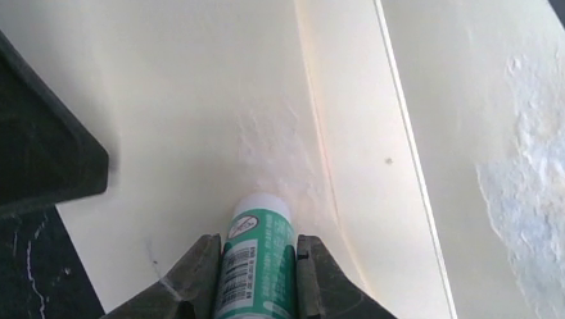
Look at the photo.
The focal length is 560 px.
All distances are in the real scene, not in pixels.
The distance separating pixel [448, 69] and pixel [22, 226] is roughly 0.14 meters.
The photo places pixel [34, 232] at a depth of 0.18 meters.
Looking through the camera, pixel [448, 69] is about 0.16 meters away.
